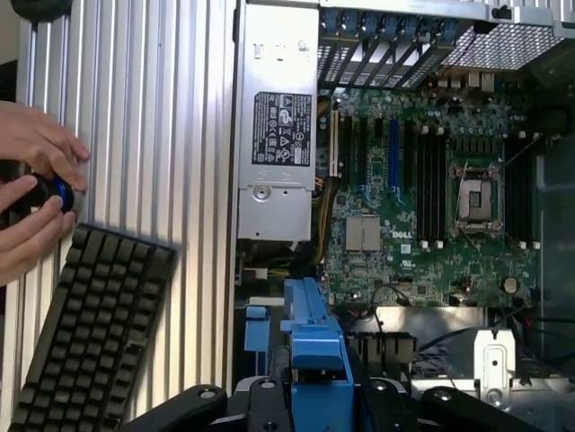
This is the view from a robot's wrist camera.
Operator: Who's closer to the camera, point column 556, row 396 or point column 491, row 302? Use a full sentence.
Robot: Of the two, point column 556, row 396 and point column 491, row 302, the one nearest the camera is point column 556, row 396.
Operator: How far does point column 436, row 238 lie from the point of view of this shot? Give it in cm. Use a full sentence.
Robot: Point column 436, row 238 lies at roughly 46.4 cm from the camera.
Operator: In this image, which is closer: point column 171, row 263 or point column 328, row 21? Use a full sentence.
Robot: Out of point column 171, row 263 and point column 328, row 21, closest to the camera is point column 328, row 21.
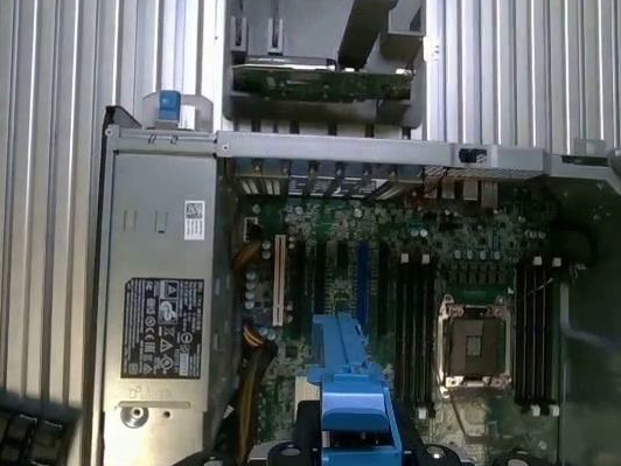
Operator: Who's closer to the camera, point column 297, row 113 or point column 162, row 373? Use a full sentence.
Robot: Of the two, point column 297, row 113 and point column 162, row 373, the one nearest the camera is point column 162, row 373.
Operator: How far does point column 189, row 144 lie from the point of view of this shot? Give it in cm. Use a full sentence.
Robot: Point column 189, row 144 lies at roughly 29.9 cm from the camera.
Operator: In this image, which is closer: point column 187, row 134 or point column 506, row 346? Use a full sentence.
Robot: Out of point column 187, row 134 and point column 506, row 346, closest to the camera is point column 187, row 134.
